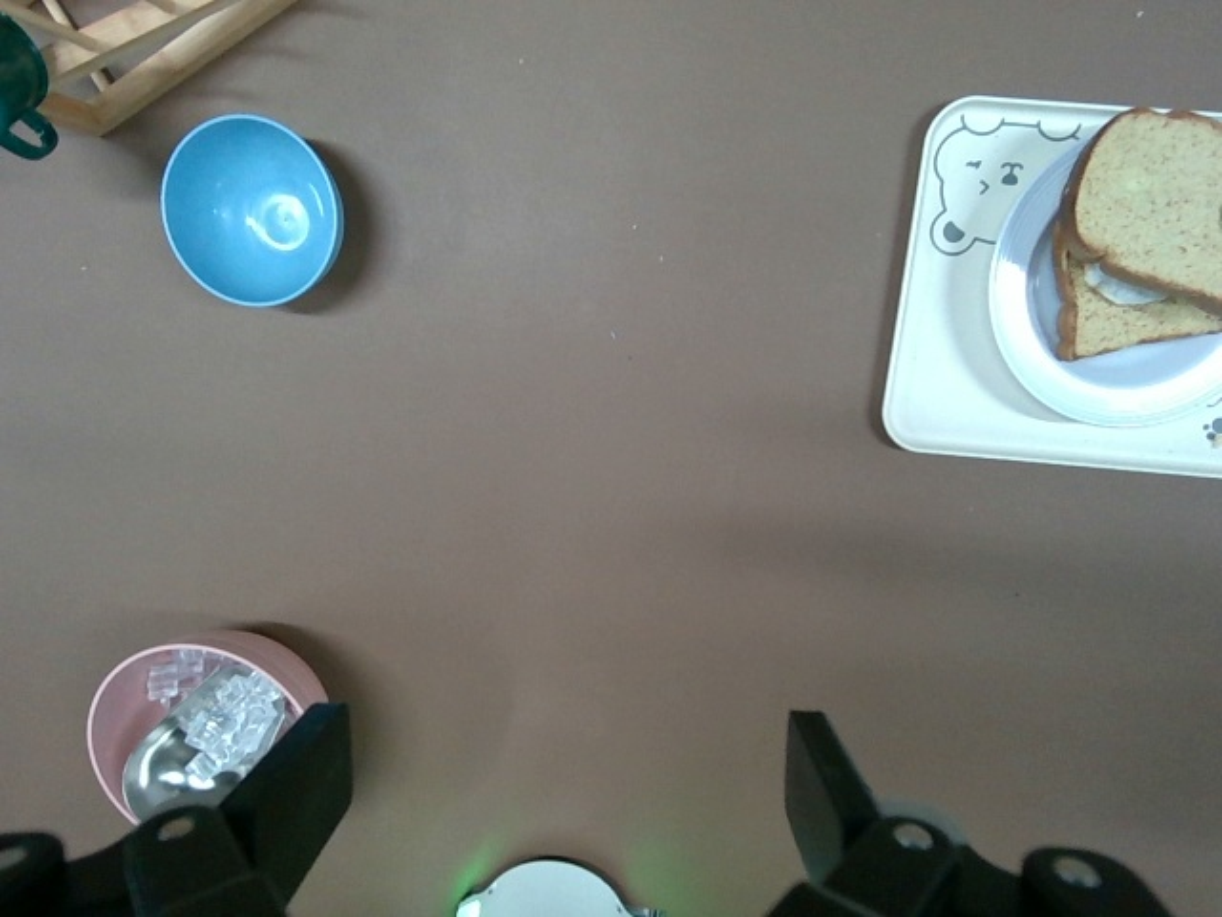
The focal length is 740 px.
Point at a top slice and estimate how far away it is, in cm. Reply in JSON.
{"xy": [1142, 191], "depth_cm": 47.8}
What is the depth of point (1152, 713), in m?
0.64
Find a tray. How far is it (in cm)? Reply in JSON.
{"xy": [951, 400], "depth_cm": 59.2}
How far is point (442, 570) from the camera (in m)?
0.65
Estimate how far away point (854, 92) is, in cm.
54.9
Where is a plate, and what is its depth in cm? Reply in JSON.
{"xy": [1148, 383], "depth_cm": 58.3}
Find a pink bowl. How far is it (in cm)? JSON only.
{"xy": [125, 715], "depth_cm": 62.5}
